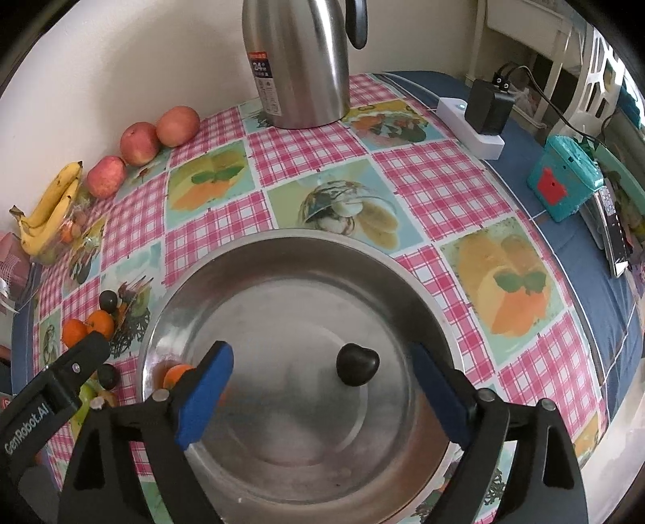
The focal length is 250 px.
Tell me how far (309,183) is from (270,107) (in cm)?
14.2

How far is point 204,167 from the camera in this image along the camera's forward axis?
0.271m

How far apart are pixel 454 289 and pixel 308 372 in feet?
0.434

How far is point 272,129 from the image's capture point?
0.295 m

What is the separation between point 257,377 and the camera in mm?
171

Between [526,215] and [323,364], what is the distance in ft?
0.886

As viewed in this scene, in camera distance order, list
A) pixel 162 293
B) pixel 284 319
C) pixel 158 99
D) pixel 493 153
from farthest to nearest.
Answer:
pixel 158 99
pixel 493 153
pixel 162 293
pixel 284 319

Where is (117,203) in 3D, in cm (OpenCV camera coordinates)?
(-32.4, -11.7, 28.0)

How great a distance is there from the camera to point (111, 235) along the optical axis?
251 mm

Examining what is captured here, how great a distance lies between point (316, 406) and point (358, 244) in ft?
0.390

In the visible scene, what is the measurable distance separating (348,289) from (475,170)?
215mm

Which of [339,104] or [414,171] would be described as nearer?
[414,171]

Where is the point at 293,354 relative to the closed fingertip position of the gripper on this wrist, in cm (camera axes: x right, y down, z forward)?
(-2.2, 2.1, 4.6)

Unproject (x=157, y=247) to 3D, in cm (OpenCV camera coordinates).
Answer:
(-18.4, -3.3, 23.1)

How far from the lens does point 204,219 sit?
236 mm

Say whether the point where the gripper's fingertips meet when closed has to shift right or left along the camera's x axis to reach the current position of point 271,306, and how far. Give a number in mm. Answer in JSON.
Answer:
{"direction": "left", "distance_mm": 40}

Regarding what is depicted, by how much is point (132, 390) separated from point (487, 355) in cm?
32.3

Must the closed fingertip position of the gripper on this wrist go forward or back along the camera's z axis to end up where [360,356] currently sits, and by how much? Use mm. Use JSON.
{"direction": "forward", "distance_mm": 20}

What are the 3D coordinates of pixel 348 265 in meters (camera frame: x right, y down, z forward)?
(0.019, -0.008, 0.178)

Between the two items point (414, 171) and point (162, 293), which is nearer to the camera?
point (162, 293)

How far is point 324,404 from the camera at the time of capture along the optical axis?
0.159 metres

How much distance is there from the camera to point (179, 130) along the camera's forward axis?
283mm

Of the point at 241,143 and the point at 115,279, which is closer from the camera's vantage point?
the point at 115,279

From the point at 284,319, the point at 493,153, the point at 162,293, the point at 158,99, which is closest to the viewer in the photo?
the point at 284,319

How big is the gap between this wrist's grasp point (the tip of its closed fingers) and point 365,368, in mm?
38

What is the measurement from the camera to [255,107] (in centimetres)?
33.2

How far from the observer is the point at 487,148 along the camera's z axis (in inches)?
8.80
